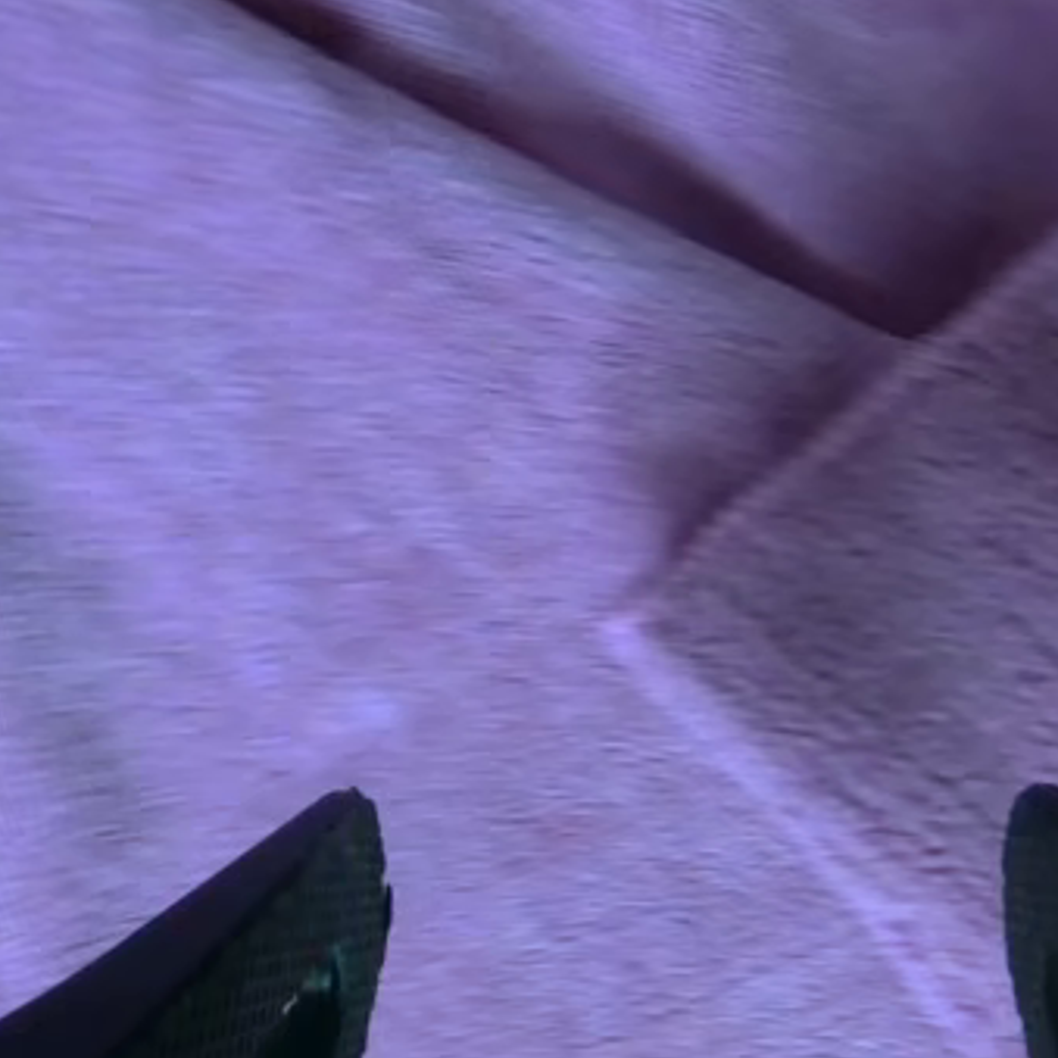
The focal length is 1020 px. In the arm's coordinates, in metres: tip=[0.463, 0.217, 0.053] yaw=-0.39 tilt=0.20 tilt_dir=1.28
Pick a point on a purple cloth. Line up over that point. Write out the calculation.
Purple cloth: pixel (547, 385)
Spot straight below the gripper: (689, 657)
Gap right in the picture ≈ -0.020 m
Gap up in the picture ≈ 0.038 m
Picture right, in the arm's axes = (cos(yaw), sin(yaw)) = (cos(-0.39), sin(-0.39)) = (0.925, -0.380)
Picture up, in the arm's axes = (-sin(yaw), cos(yaw)) = (0.380, 0.925)
Move = gap right * picture right + gap up * picture up = -0.020 * (0.925, -0.380) + 0.038 * (0.380, 0.925) = (-0.004, 0.043) m
Target = tip + move = (0.463, 0.217) + (-0.004, 0.043) = (0.459, 0.260) m
Length of the move = sqrt((-0.004)^2 + 0.043^2) = 0.043 m
Lined up before the move (within 0.02 m)? 0.043 >= 0.02, so no
